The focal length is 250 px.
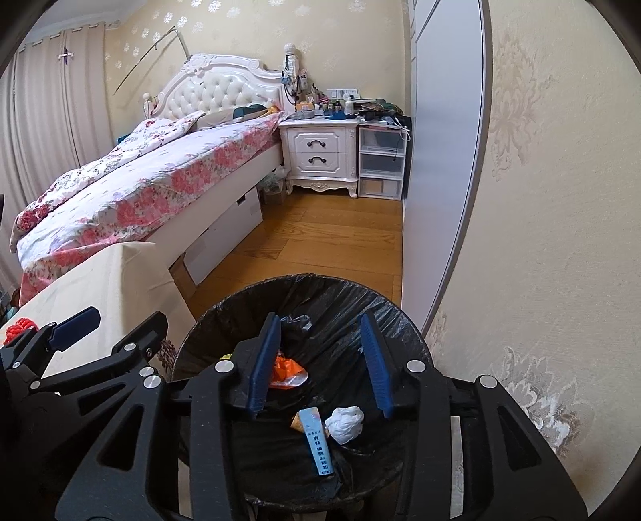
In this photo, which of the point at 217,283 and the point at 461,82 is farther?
the point at 217,283

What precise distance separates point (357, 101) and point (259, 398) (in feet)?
6.21

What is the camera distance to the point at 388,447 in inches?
7.85

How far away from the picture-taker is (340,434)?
0.23 metres

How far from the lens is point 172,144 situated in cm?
124.5

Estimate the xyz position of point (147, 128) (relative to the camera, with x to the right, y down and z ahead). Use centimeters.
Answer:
(-172.6, -128.4, 173.3)

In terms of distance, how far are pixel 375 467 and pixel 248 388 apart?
0.761 ft

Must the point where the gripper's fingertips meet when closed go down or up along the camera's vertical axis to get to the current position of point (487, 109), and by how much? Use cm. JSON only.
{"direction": "up", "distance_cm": 20.5}

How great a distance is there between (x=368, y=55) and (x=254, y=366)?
209.8cm

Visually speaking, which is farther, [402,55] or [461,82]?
[402,55]

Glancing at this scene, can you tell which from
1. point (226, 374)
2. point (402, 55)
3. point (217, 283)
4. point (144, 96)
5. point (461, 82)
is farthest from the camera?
point (144, 96)

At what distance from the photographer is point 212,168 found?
101.0cm

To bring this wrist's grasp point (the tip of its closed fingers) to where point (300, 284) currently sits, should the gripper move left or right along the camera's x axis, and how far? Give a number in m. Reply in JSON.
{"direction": "left", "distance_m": 0.029}

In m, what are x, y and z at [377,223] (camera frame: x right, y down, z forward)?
(0.339, -0.217, 1.485)

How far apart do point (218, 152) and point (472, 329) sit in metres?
1.19

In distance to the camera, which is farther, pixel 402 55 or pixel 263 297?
pixel 402 55

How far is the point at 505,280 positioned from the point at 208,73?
8.396 ft

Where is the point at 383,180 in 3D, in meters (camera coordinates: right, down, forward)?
(0.440, -0.554, 1.655)

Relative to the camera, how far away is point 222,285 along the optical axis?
113.2 centimetres

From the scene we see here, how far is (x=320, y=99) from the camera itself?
5.419 ft

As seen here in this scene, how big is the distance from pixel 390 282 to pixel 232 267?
789 mm

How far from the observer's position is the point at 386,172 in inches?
63.62

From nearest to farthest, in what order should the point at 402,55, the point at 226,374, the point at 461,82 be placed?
the point at 226,374 → the point at 461,82 → the point at 402,55

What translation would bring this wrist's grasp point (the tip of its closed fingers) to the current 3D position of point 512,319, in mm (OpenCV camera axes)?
(146, 10, 15)

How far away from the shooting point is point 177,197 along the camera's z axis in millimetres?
846

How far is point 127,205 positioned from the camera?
0.62 metres

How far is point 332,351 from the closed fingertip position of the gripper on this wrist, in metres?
0.17
